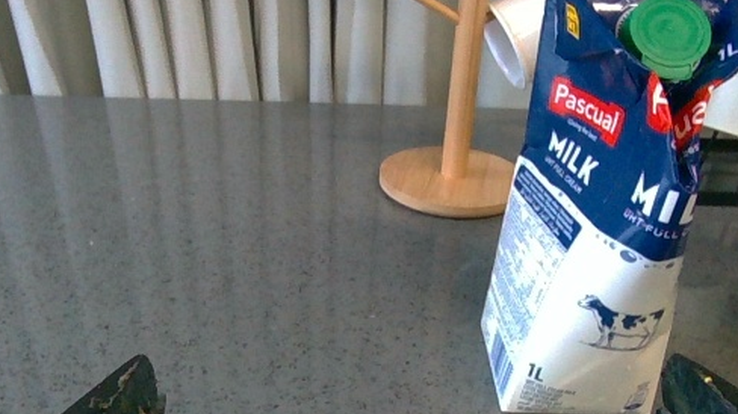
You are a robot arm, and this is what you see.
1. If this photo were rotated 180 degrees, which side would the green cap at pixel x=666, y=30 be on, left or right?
Left
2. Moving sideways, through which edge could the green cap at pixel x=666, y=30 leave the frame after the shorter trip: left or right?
Right
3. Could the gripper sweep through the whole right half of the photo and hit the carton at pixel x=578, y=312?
Yes
